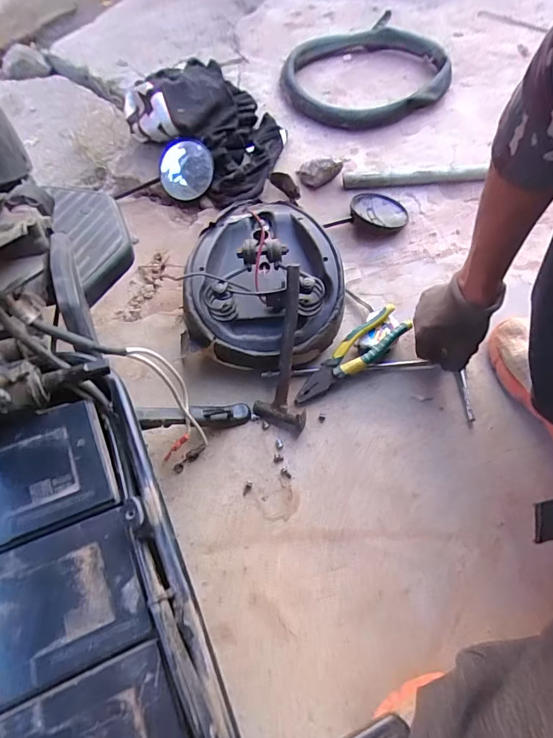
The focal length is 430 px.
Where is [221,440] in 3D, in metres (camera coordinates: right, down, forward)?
(-0.075, 0.098, 0.589)

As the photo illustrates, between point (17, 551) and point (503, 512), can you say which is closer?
point (17, 551)

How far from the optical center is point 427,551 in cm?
52.4

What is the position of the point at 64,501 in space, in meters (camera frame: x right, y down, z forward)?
(-0.168, 0.105, 0.341)

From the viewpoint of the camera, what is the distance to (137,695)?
0.959ft

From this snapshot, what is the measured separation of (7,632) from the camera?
29.8 cm

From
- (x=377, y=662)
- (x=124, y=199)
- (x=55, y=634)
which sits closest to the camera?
(x=55, y=634)

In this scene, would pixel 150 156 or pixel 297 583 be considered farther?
pixel 150 156

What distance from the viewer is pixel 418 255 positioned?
0.724 metres

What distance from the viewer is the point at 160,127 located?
0.761m

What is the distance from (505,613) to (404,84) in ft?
3.070

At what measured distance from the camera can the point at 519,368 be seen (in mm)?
576

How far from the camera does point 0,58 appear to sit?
3.705 ft

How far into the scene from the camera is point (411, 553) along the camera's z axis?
52.4 cm

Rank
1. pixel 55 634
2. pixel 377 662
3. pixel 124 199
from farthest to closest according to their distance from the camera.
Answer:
pixel 124 199 → pixel 377 662 → pixel 55 634

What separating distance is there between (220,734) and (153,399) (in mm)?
415

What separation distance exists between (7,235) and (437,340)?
0.479m

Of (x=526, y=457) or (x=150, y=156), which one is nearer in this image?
(x=526, y=457)

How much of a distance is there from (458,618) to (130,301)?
2.097 feet

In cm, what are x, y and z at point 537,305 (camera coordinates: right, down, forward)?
(30.6, -7.4, 50.5)

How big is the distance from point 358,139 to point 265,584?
2.612 feet

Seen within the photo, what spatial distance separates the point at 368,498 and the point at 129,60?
4.275ft

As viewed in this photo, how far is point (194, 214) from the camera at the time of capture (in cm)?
79.4
